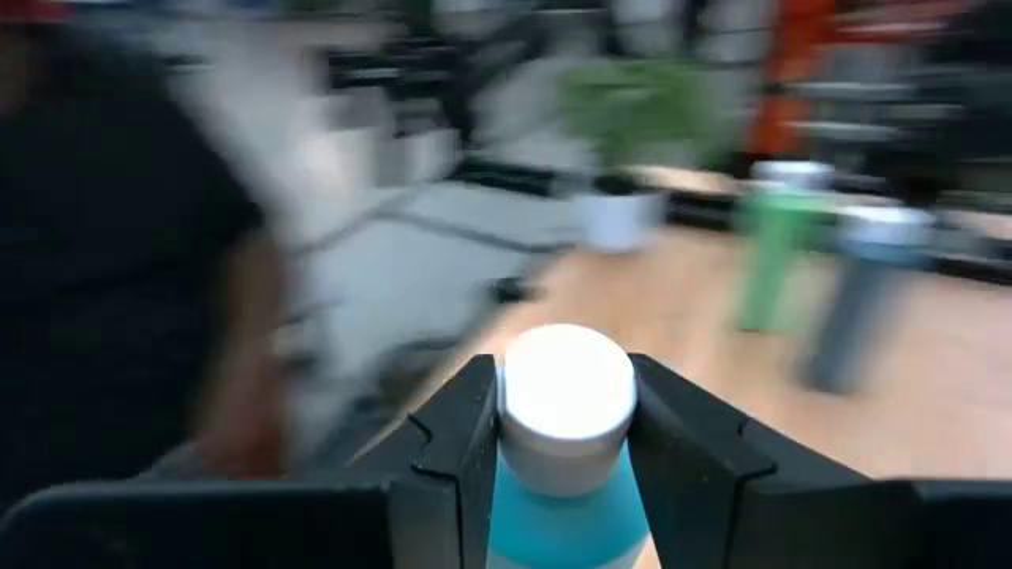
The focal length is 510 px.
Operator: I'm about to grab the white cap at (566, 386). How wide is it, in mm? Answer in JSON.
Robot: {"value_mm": 24}
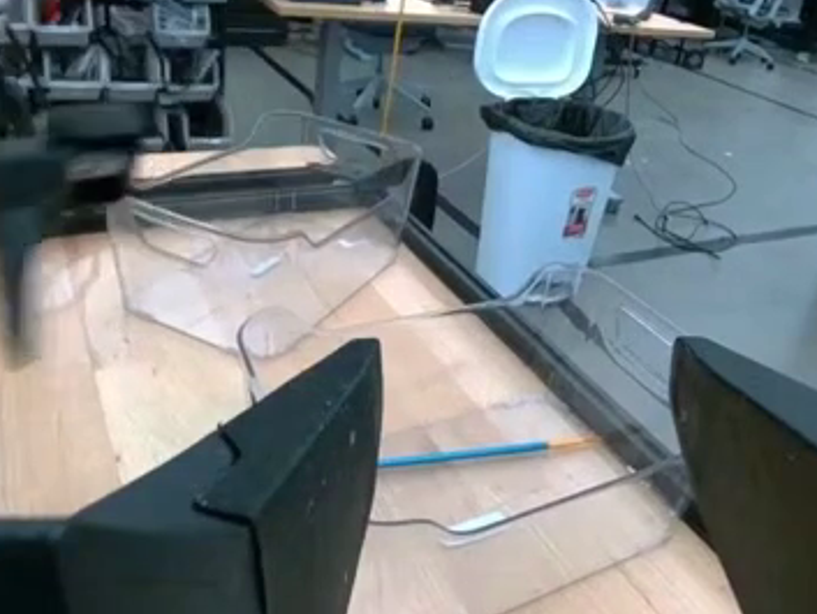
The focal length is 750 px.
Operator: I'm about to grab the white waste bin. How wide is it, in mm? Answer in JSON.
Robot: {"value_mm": 376}
